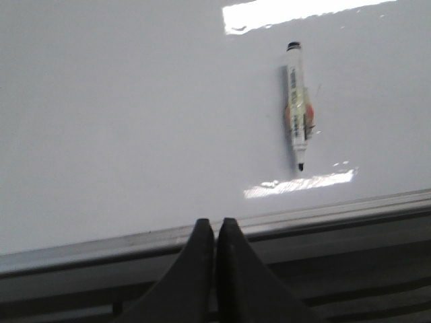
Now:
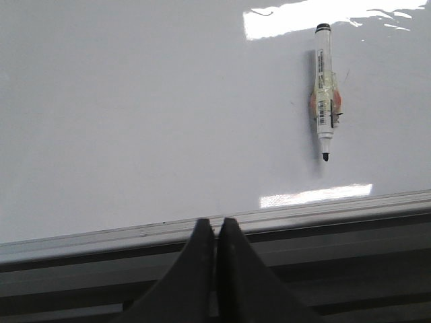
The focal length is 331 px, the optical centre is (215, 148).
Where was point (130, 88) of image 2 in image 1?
[114, 103]
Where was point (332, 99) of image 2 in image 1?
[305, 114]
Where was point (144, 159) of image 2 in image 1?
[130, 172]
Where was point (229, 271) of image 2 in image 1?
on the gripper
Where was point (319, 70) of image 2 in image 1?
[292, 87]
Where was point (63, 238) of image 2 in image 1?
[53, 250]
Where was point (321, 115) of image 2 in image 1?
[295, 128]
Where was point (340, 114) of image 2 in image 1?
[313, 127]
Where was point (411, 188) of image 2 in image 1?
[378, 192]
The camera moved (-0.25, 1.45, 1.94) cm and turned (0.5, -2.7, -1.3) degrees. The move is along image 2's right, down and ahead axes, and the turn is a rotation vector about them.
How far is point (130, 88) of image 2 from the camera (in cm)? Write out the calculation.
Same point in image 1: (114, 103)
Lens distortion: small
Corrected for the turn = (114, 103) rotated by (-0.5, 2.7, 1.3) degrees = (132, 104)
Parallax in y = 104 - 88 = 16 px
Pixels from centre = 104 - 148 = -44 px
Depth = (focal length * move down - pixels from centre * move ahead) / parallax = (331 * 1.45 - (-44) * 1.94) / 16 = (479.95 - (-85.36)) / 16 = 565.31 / 16 = 35.3 cm
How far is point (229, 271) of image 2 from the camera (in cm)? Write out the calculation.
Same point in image 1: it moves with the camera, so can't triangulate
Depth by eye ≈ 8.2 cm
